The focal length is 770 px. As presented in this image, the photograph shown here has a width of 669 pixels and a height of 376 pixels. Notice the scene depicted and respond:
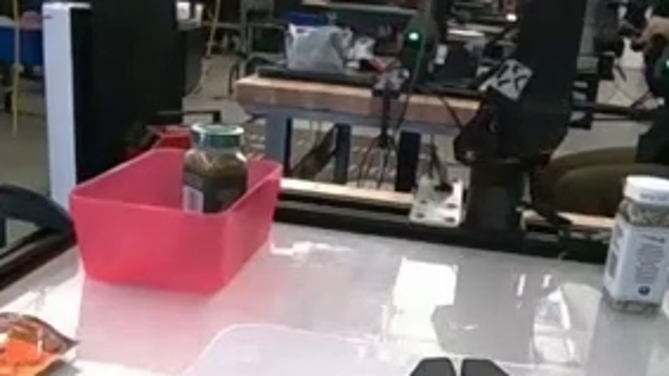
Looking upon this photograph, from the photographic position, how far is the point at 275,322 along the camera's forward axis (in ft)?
1.834

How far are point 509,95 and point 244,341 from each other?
34.9cm

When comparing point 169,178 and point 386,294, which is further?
point 169,178

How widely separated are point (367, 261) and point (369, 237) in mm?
63

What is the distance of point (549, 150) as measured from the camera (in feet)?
2.397

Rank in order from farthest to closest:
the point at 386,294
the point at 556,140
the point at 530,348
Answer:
the point at 556,140 → the point at 386,294 → the point at 530,348

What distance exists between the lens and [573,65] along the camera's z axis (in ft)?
2.272

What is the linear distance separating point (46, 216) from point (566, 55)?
47.6 cm

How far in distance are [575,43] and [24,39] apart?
461.3cm

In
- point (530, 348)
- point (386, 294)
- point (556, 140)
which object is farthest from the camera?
point (556, 140)

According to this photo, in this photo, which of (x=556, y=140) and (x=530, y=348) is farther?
(x=556, y=140)

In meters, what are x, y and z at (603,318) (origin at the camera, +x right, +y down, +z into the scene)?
(0.220, 0.106, 0.602)

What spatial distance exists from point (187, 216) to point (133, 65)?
9.394ft

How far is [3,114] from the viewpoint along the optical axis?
16.834 feet

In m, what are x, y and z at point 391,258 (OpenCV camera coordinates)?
(0.053, 0.066, 0.702)

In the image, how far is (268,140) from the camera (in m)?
1.892

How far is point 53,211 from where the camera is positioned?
0.670m

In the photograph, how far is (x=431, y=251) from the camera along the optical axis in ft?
2.396

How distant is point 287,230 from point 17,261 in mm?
251

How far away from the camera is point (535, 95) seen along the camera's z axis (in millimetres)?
704

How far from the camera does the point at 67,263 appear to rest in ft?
2.117

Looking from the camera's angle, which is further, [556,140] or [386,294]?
[556,140]

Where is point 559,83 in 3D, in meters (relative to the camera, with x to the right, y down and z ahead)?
(0.206, -0.094, 0.699)
